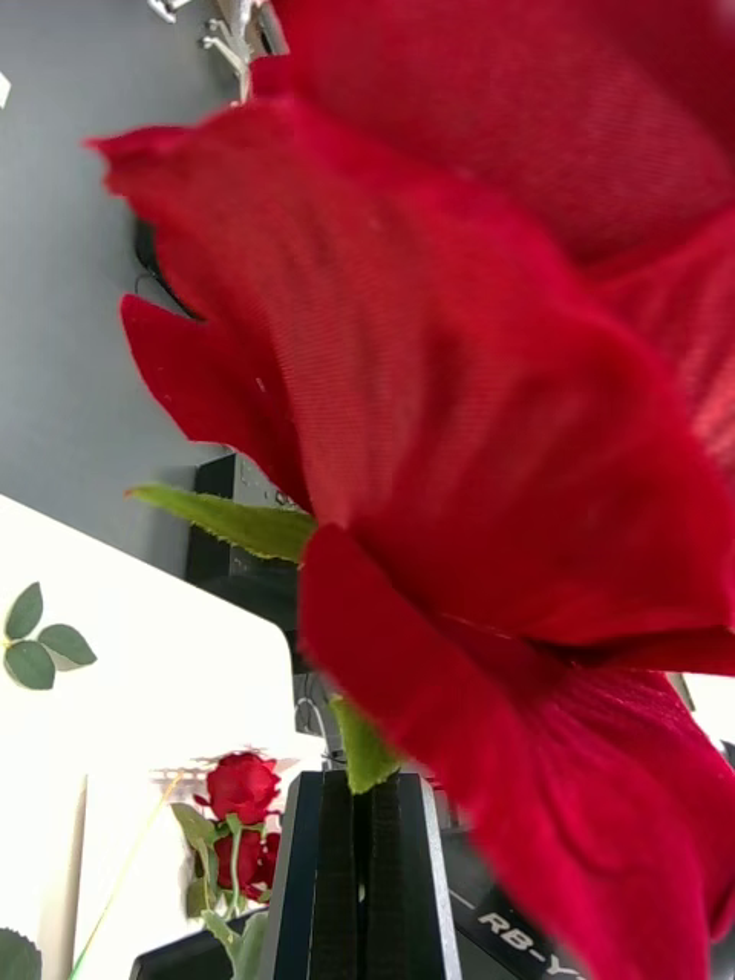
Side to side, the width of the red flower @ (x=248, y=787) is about 73 mm.
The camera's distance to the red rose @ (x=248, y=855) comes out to 601 mm.
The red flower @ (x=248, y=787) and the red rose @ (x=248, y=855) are 70 mm apart.
